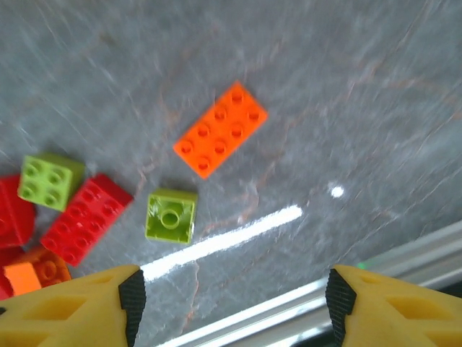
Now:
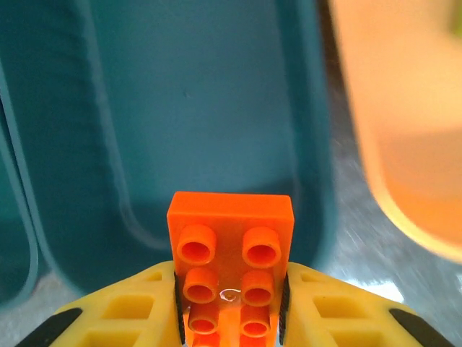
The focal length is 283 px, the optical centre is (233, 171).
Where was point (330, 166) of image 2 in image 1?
out of view
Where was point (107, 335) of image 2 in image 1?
on the gripper
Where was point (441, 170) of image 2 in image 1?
out of view
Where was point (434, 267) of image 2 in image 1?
[24, 44]
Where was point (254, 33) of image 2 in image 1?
out of view
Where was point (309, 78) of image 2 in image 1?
out of view
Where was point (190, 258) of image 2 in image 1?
moved
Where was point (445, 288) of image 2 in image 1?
[41, 64]
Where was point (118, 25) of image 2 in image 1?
out of view
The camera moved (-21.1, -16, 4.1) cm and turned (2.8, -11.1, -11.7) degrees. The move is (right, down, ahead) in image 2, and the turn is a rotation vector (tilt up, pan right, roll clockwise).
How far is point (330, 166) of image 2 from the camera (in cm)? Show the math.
In image 1: out of view, so can't triangulate
Depth ≈ 11.8 cm
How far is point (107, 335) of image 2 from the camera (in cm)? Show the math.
In image 1: it moves with the camera, so can't triangulate
Depth ≈ 5.7 cm
